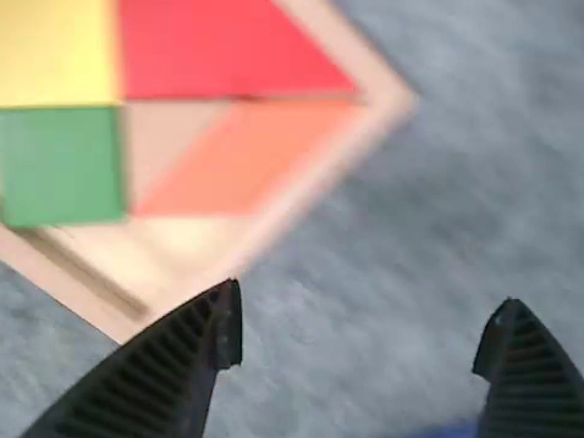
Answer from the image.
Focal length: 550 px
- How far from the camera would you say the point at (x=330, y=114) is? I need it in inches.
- 6.5 in
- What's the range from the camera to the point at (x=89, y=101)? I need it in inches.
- 6.2 in
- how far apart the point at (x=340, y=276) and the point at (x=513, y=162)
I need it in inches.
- 2.7 in
